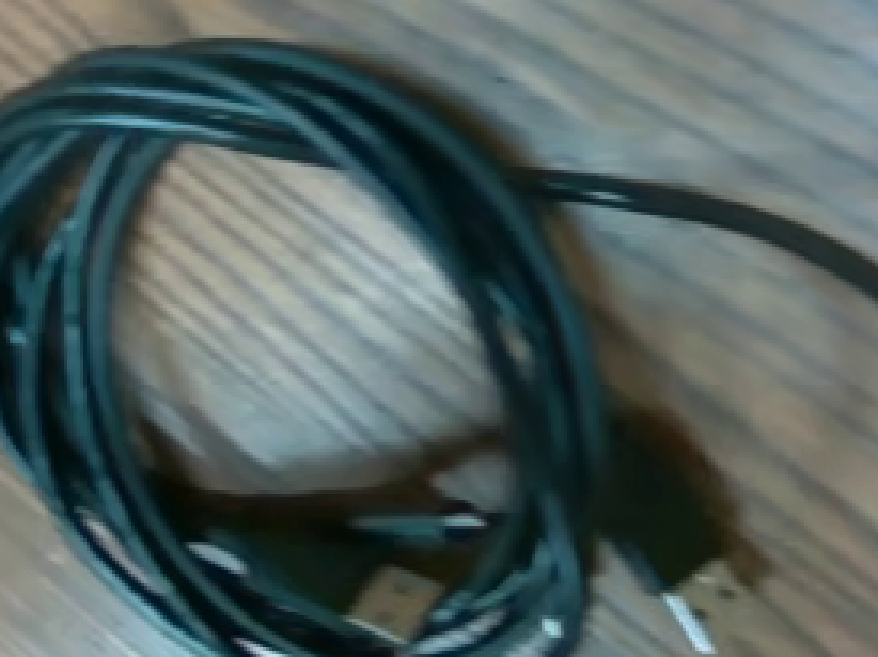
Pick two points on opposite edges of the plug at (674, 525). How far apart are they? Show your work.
Physical size ≈ 2.3 cm
Edges: (625, 567), (722, 487)
Apparent size = √((722 − 625)² + (567 − 487)²) = 126 px
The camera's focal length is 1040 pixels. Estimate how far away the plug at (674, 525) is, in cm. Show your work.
Depth = focal length × physical size / apparent size = 1040 × 2.3 / 126 = 19.0 cm
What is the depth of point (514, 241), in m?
0.172
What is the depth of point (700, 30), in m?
0.173
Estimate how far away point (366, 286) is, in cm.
19.7
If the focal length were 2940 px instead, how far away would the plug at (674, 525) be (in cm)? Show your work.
Depth = focal length × physical size / apparent size = 2940 × 2.3 / 126 = 53.7 cm
